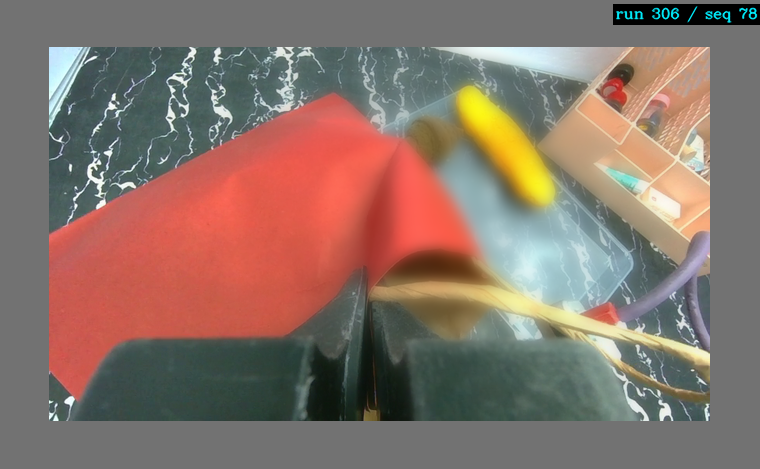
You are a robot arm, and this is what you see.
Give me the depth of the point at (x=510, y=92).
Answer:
Around 61.4 centimeters.
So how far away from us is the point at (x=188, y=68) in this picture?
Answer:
I'd say 46.2 centimeters.
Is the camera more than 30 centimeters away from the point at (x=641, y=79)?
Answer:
yep
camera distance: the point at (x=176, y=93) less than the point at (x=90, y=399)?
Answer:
nope
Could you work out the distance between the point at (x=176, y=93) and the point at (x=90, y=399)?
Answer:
Around 51.5 centimeters, point to point.
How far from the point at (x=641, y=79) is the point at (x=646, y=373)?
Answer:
Approximately 55.0 centimeters.
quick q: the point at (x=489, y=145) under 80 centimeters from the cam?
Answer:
yep
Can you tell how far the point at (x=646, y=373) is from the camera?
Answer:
43.8 centimeters, roughly.
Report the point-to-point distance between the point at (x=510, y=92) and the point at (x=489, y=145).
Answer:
Roughly 18.7 centimeters.
